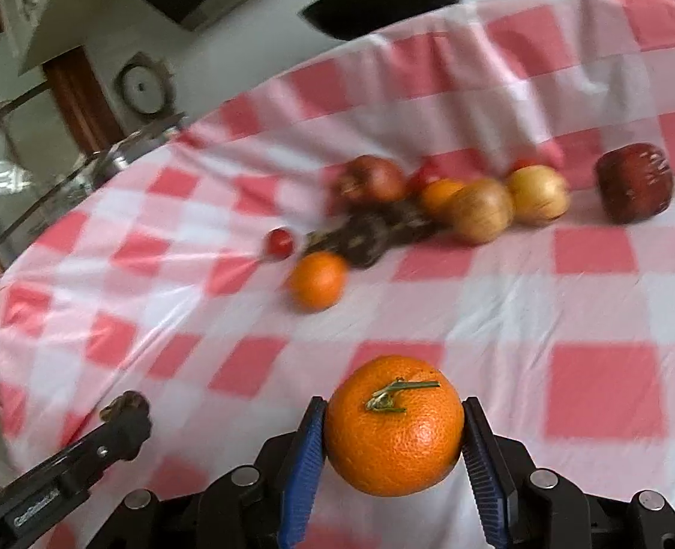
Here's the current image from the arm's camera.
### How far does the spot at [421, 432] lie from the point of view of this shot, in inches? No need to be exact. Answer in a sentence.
The spot at [421, 432] sits 4 inches from the camera.

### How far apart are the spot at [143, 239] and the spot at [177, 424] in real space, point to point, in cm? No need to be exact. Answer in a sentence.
A straight line from the spot at [143, 239] to the spot at [177, 424] would be 22 centimetres long.

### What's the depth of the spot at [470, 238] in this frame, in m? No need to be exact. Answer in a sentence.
Looking through the camera, the spot at [470, 238] is about 0.25 metres away.

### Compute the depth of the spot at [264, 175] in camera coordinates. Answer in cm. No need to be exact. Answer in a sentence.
In this image, the depth of the spot at [264, 175] is roughly 42 centimetres.

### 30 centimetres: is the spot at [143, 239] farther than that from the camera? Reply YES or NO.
YES

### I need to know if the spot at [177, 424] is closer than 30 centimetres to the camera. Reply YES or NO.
YES

